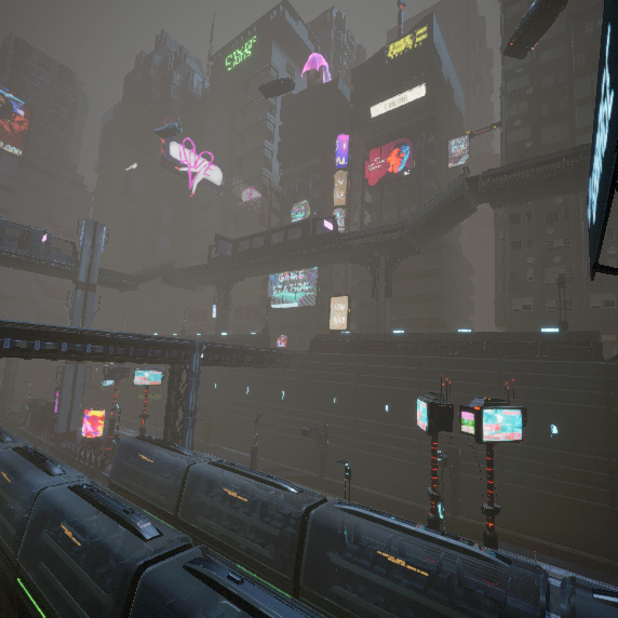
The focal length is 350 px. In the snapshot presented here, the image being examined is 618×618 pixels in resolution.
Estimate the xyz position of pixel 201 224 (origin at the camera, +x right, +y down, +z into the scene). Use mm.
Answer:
(-24569, -19173, 79093)

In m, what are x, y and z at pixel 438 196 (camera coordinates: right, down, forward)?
(11.78, -10.26, 32.31)

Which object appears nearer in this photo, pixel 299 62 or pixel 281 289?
pixel 281 289

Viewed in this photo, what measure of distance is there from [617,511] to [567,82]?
39225 millimetres

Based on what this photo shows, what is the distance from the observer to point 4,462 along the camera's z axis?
19.3 metres

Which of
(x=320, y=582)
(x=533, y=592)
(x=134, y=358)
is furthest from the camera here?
(x=134, y=358)

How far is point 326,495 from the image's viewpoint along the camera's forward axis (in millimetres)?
28258

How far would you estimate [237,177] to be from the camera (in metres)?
73.9

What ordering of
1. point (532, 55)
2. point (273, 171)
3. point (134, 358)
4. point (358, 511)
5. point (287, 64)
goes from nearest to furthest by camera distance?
1. point (358, 511)
2. point (134, 358)
3. point (532, 55)
4. point (273, 171)
5. point (287, 64)

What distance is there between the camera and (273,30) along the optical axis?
243ft

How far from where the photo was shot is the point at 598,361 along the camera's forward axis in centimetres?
2312

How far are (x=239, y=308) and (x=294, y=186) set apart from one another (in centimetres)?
2537

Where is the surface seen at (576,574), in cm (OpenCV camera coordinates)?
(1486, 1478, 1897)

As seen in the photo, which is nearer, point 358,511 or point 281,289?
point 358,511

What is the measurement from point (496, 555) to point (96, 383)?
72.1m

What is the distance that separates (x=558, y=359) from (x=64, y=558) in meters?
29.4

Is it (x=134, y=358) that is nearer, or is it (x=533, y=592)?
(x=533, y=592)

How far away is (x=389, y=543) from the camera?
13.3 meters

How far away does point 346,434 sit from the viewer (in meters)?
32.5

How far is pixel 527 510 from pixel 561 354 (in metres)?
11.0

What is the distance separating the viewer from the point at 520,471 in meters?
24.3

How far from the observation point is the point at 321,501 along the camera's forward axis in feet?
49.9

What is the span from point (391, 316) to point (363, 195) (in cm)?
1683
